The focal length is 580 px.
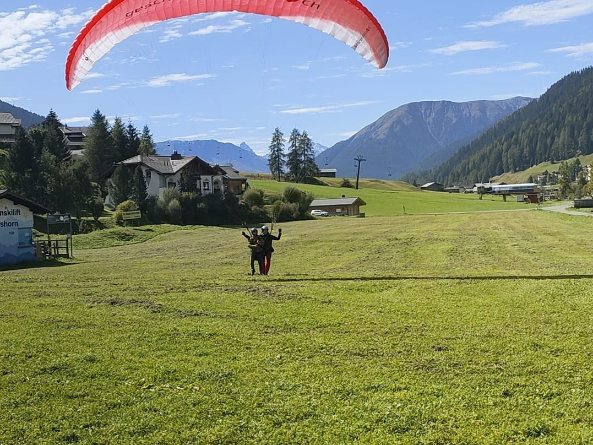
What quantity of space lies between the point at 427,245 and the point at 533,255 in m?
7.11

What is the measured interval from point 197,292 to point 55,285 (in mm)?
4312

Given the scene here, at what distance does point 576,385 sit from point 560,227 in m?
33.3

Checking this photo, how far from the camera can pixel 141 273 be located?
59.2 ft

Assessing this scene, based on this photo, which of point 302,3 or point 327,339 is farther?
point 302,3

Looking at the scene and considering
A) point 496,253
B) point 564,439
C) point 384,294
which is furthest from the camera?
point 496,253

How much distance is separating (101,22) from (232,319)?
682cm

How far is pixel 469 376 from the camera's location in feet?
21.6

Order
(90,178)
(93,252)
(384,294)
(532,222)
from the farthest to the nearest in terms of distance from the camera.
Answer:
(90,178), (532,222), (93,252), (384,294)

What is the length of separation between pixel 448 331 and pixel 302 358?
237 centimetres

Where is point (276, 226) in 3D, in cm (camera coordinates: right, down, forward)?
(-204, 43, 5988)

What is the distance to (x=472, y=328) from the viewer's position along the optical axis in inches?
337

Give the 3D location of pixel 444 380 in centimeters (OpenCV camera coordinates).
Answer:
(165, 176, 650)

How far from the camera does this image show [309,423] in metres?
5.54

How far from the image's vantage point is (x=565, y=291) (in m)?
11.1

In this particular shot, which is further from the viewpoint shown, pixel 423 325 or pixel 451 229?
pixel 451 229

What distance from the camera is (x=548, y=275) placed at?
44.5ft

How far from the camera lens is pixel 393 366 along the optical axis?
6.99 m

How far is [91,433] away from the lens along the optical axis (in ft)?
17.6

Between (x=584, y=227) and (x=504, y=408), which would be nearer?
(x=504, y=408)

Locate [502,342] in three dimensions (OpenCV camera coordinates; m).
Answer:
(2.77, 1.61, 7.83)

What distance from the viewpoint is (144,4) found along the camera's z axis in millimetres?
11611

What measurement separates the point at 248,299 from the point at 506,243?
60.0 feet
